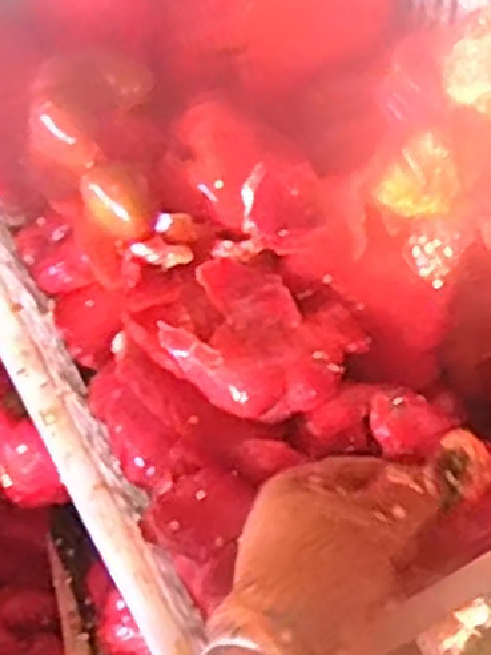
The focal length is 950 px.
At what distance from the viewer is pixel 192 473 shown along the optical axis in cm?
48.6

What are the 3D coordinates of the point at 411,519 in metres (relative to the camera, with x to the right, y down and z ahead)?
(0.072, 0.083, 0.408)

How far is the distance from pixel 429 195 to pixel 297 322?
0.14 metres

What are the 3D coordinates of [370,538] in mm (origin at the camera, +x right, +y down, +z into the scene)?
(53, 88, 396)

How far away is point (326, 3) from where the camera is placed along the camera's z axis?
63.6 centimetres

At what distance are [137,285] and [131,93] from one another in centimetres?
12.3

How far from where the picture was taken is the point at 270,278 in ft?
1.77

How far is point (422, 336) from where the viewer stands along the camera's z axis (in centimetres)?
53.8

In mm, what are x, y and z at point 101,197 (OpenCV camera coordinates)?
(-78, -72, 537)

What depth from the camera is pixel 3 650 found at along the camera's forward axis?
61.6 centimetres

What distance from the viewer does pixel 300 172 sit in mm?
559

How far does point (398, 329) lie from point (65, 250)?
219mm

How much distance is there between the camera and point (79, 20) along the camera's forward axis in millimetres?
653

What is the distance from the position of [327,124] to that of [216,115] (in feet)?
0.34

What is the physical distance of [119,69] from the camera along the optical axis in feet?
1.90

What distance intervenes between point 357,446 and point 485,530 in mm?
83

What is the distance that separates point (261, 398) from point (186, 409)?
0.183 ft

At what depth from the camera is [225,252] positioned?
547 mm

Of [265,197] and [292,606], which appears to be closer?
[292,606]
